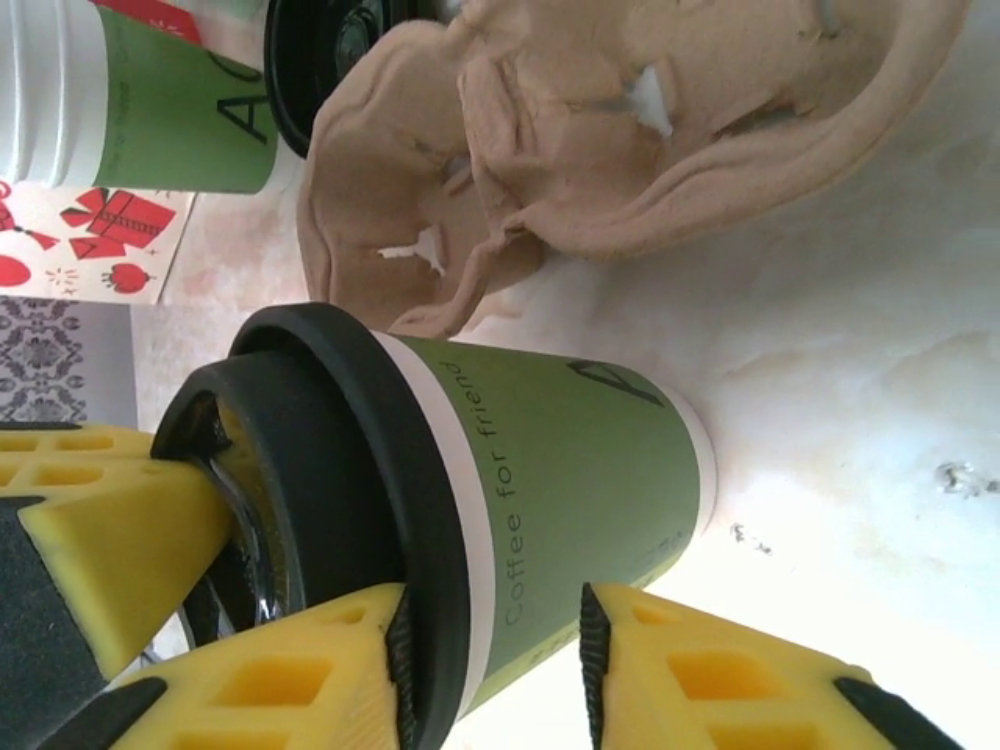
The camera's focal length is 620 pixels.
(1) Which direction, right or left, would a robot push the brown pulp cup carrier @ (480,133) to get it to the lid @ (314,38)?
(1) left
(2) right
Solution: (1) left
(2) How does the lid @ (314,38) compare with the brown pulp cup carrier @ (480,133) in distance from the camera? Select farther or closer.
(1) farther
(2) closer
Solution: (1) farther
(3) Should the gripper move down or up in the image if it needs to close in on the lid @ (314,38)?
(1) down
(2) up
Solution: (2) up
